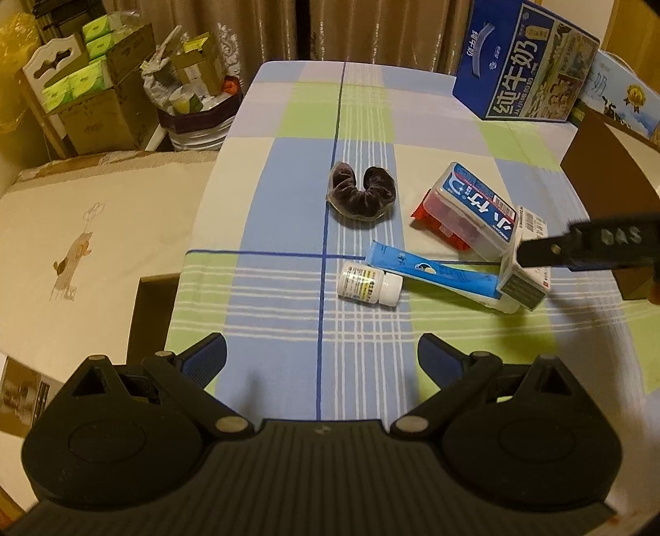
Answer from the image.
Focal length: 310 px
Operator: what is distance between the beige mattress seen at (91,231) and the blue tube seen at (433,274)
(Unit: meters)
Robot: 0.794 m
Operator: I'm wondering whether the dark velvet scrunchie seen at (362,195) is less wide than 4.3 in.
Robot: yes
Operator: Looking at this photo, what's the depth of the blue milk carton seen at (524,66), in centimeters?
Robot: 32.4 cm
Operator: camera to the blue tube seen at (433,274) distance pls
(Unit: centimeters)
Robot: 23.2 cm
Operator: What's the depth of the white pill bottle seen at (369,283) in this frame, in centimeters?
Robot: 22.6 cm
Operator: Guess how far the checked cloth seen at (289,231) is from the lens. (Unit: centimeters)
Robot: 27.8 cm
